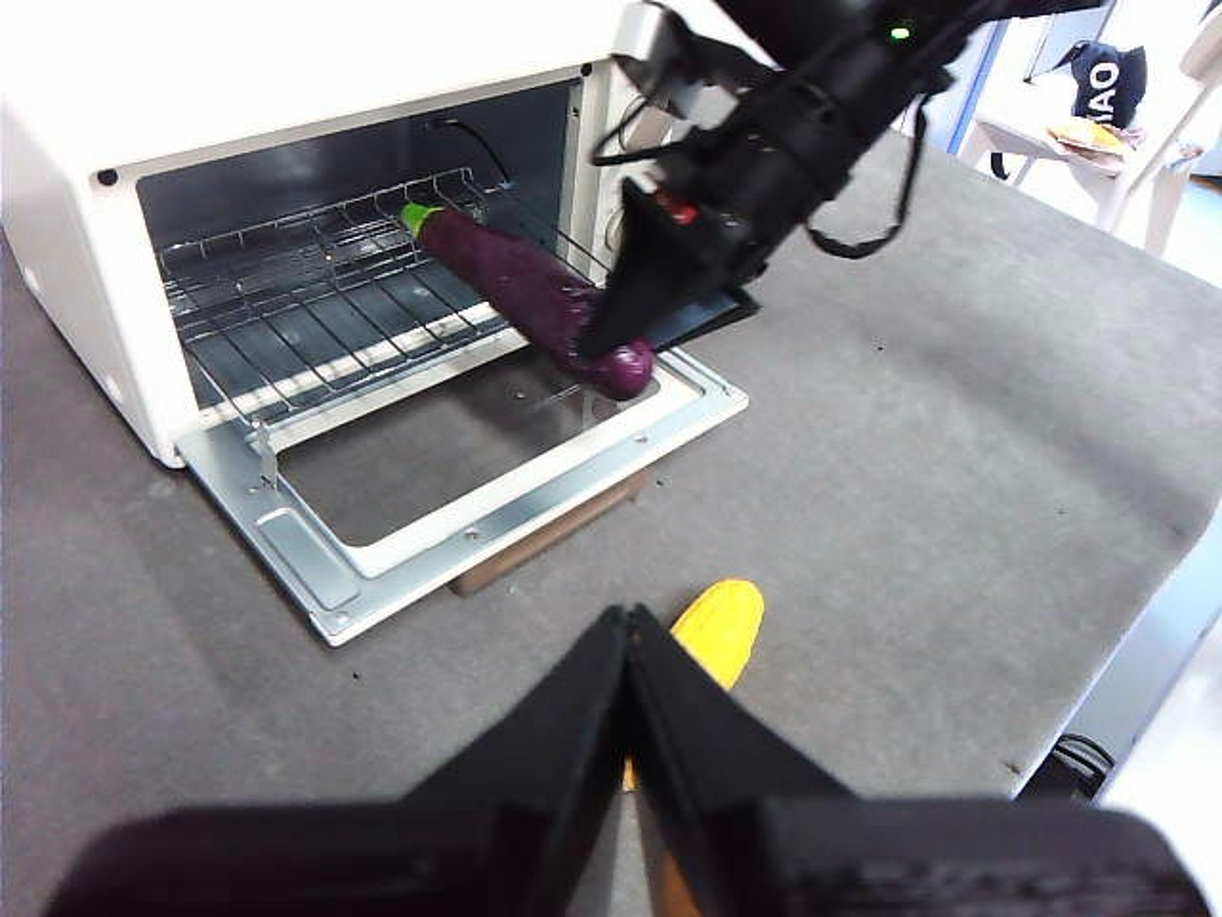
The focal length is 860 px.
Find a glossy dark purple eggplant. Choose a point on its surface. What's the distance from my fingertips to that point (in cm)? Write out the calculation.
Where the fingertips would meet: at (632, 667), depth: about 12.3 cm
Glossy dark purple eggplant: at (531, 289), depth: about 44.6 cm
Forward = object depth - fingertip depth = 44.6 - 12.3 = 32.3 cm
Right of the fingertips: about -4.9 cm
Down from the fingertips: about -11.7 cm
Straight-line distance = sqrt(forward^2 + right^2 + down^2) = sqrt(32.3^2 + (-4.9)^2 + (-11.7)^2) = 34.7 cm
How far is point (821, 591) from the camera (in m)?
0.50
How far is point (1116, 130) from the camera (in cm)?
184.3
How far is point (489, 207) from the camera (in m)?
0.65
